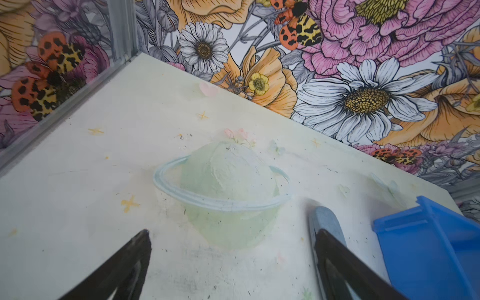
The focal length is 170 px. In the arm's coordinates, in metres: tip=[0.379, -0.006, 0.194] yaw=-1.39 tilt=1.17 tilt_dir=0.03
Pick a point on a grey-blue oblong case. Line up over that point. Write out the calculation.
Grey-blue oblong case: at (324, 217)
Spot straight below the gripper: (187, 271)
Offset right in the picture ≈ 0.228 m
Offset up in the picture ≈ 0.075 m
Picture right, in the arm's axes = (cos(yaw), sin(yaw)) = (cos(-1.39), sin(-1.39)) = (0.180, -0.984)
Picture up, in the arm's axes = (-sin(yaw), cos(yaw)) = (0.984, 0.180)
Move = offset right · picture right + offset up · picture up = 0.228 · (0.180, -0.984) + 0.075 · (0.984, 0.180) = (0.115, -0.211) m
New position = tip + move = (0.379, -0.006) + (0.115, -0.211) = (0.494, -0.217) m
Distance to move = √(0.115² + (-0.211)²) = 0.240 m
Lined up before the move (within 0.02 m)? 0.240 ≥ 0.02, so no
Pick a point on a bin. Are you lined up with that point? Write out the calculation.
Bin: at (429, 246)
Spot straight below the gripper: (187, 271)
Offset right in the picture ≈ 0.389 m
Offset up in the picture ≈ 0.033 m
Picture right, in the arm's axes = (cos(yaw), sin(yaw)) = (cos(-1.39), sin(-1.39)) = (0.180, -0.984)
Picture up, in the arm's axes = (-sin(yaw), cos(yaw)) = (0.984, 0.180)
Move = offset right · picture right + offset up · picture up = 0.389 · (0.180, -0.984) + 0.033 · (0.984, 0.180) = (0.102, -0.377) m
New position = tip + move = (0.379, -0.006) + (0.102, -0.377) = (0.481, -0.383) m
Distance to move = √(0.102² + (-0.377)²) = 0.391 m
Lined up (within 0.02 m)? 0.391 ≥ 0.02, so no
